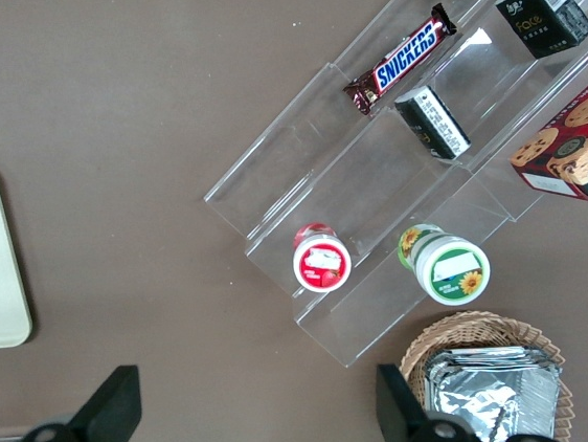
Find the distance between the red-labelled gum at (x=320, y=260) and the camera.
384 millimetres
Which has more distance from the camera: the spot at pixel (x=516, y=110) or the spot at pixel (x=407, y=238)?
the spot at pixel (x=516, y=110)
What's the distance to the spot at pixel (x=64, y=310) from the camera position?
564 millimetres
Say the depth of the spot at pixel (x=130, y=340).
575 millimetres
Could you work out the distance between the red-labelled gum at (x=320, y=260) and the spot at pixel (x=228, y=245)?
203 millimetres
